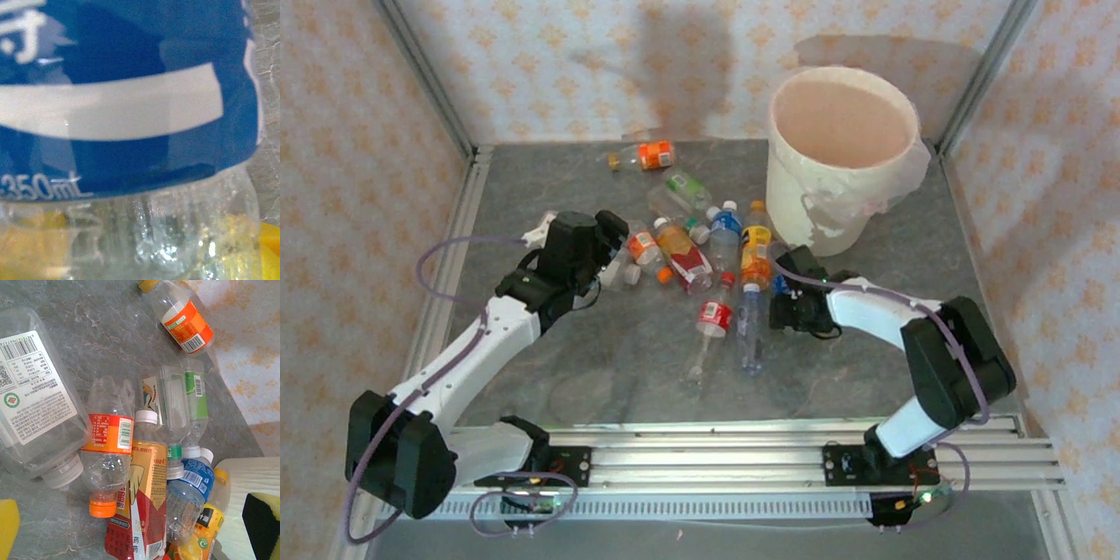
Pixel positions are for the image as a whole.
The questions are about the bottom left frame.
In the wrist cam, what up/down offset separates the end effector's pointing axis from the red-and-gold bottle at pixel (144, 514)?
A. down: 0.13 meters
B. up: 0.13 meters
A. down: 0.13 meters
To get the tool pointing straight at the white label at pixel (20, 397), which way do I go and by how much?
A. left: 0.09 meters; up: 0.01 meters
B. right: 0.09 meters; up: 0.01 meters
A. left: 0.09 meters; up: 0.01 meters
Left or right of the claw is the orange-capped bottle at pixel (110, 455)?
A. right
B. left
B. left
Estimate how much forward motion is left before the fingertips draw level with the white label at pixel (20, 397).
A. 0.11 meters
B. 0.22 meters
A. 0.11 meters
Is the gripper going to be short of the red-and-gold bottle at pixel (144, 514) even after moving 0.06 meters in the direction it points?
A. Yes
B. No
A. Yes
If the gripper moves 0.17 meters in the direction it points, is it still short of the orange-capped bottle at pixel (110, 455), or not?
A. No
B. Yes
A. No
